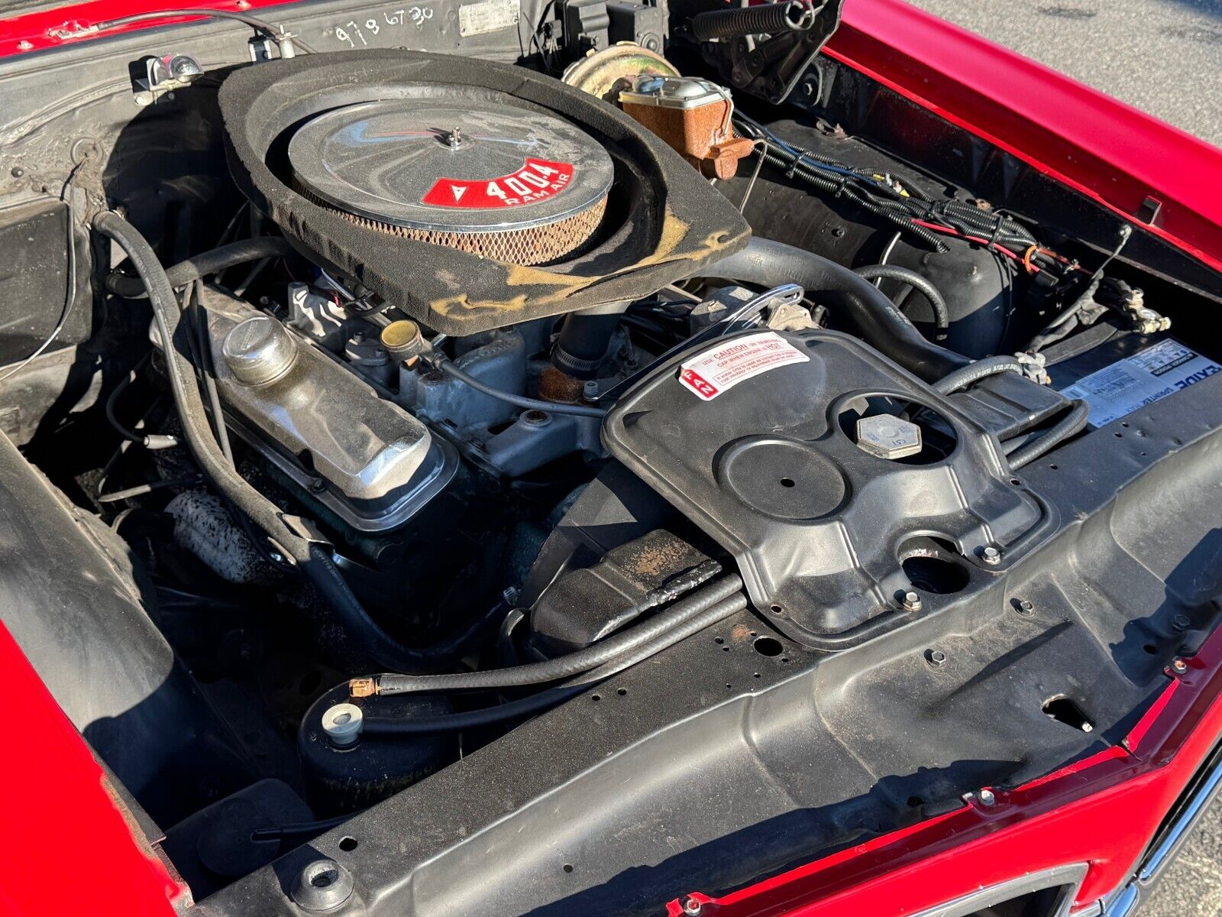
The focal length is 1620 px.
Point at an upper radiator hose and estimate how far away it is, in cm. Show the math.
Location: (841, 302)
Edge pixels: (741, 251), (963, 366)
Span in the image = sqrt((963 - 741)^2 + (366 - 251)^2) = 250 px
Physical span: about 29.3 cm
Distance from the camera = focal length * physical span / span in the image = 1620 * 29.3 / 250 = 189.9 cm
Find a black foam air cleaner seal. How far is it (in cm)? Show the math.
Location: (444, 274)
Edge pixels: (227, 131), (737, 248)
Span in the image = sqrt((737 - 227)^2 + (248 - 131)^2) = 523 px
Physical span: about 54.7 cm
Distance from the camera = focal length * physical span / span in the image = 1620 * 54.7 / 523 = 169.4 cm
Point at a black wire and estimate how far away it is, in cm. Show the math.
Location: (205, 15)
Edge pixels: (93, 24), (315, 52)
Span in the image = sqrt((315 - 93)^2 + (52 - 24)^2) = 224 px
Physical span: about 25.9 cm
Distance from the camera = focal length * physical span / span in the image = 1620 * 25.9 / 224 = 187.3 cm
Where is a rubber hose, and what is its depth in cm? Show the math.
Location: (229, 476)
Edge pixels: (93, 223), (386, 666)
Span in the image = sqrt((386 - 93)^2 + (666 - 223)^2) = 531 px
Physical span: about 54.3 cm
Distance from the camera = focal length * physical span / span in the image = 1620 * 54.3 / 531 = 165.7 cm
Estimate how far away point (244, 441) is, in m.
1.756
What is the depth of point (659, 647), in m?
1.438
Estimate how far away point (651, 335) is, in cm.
186.8
